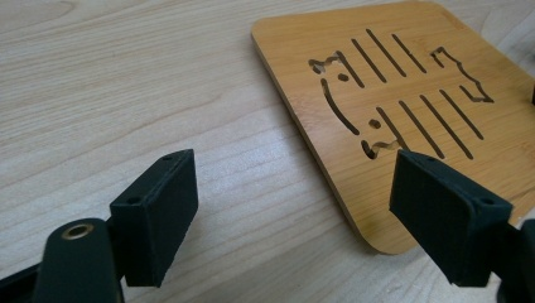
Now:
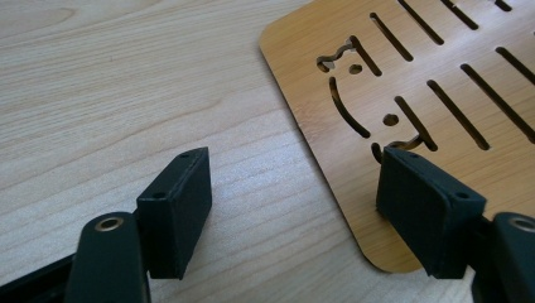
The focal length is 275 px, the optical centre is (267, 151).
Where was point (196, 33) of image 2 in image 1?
[195, 28]
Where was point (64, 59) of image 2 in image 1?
[68, 54]
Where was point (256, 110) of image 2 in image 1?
[254, 105]
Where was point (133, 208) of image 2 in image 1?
hidden
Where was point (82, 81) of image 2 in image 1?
[87, 76]
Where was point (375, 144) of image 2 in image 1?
[364, 141]
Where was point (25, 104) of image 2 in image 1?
[34, 99]
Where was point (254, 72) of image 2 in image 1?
[251, 68]
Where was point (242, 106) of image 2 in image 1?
[241, 101]
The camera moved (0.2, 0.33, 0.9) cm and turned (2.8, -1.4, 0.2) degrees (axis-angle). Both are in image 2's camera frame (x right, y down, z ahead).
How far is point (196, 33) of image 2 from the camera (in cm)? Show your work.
Same point in image 1: (195, 28)
Lens distortion: small
Corrected for the turn = (195, 28) rotated by (-2.8, 1.4, -0.2) degrees = (203, 45)
Shift in y = 45 - 33 = 12 px
Pixels from centre = 45 - 151 = -106 px
Depth = (focal length * move down - pixels from centre * move ahead) / shift = (275 * 0.33 - (-106) * 0.9) / 12 = (90.75 - (-95.4)) / 12 = 186.15 / 12 = 15.5 cm
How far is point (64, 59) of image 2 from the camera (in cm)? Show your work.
Same point in image 1: (68, 54)
Lens distortion: small
Corrected for the turn = (68, 54) rotated by (-2.8, 1.4, -0.2) degrees = (81, 71)
Shift in x = 81 - 64 = 17 px
Pixels from centre = 81 - 267 = -186 px
Depth = (focal length * move right - pixels from centre * move ahead) / shift = (275 * 0.2 - (-186) * 0.9) / 17 = (55 - (-167.4)) / 17 = 222.4 / 17 = 13.1 cm
